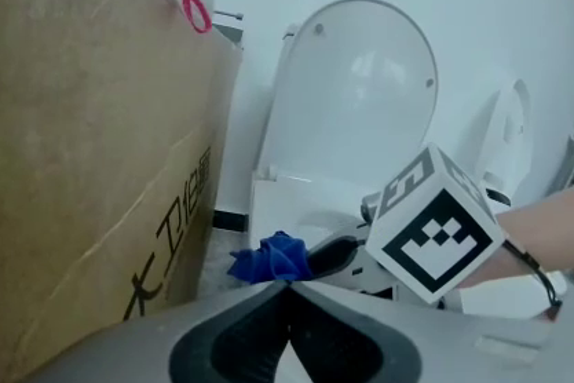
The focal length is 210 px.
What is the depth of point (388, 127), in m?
0.427
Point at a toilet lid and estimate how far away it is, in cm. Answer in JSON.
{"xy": [355, 83], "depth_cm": 38.1}
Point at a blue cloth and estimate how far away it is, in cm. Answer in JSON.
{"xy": [282, 258], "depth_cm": 20.1}
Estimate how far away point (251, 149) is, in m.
0.689
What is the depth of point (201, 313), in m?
0.068
